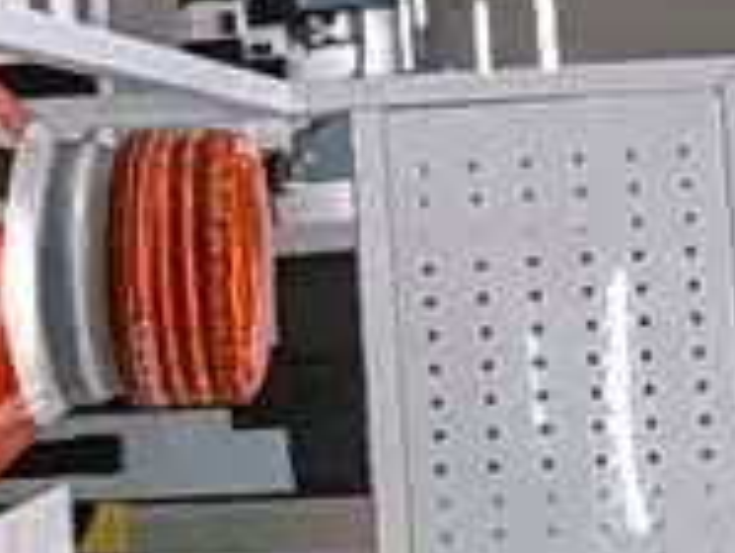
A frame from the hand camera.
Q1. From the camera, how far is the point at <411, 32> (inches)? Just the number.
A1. 302.8

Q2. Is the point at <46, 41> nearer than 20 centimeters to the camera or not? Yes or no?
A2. no

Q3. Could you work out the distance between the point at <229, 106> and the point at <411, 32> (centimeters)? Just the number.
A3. 738.6

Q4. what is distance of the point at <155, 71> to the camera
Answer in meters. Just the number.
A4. 0.437

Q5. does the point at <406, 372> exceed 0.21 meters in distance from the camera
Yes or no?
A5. yes

